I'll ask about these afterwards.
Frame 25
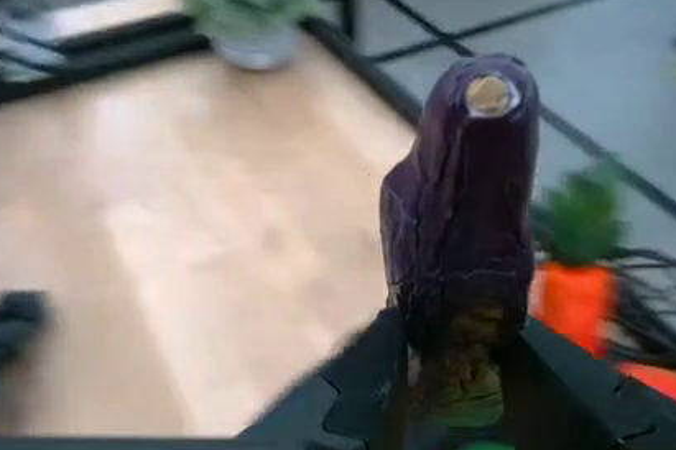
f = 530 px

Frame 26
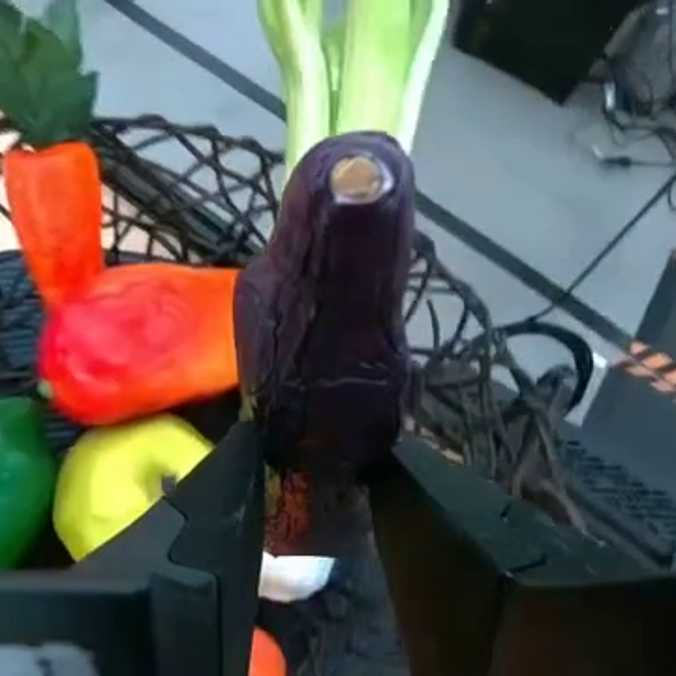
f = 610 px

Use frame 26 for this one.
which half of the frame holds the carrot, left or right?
Left.
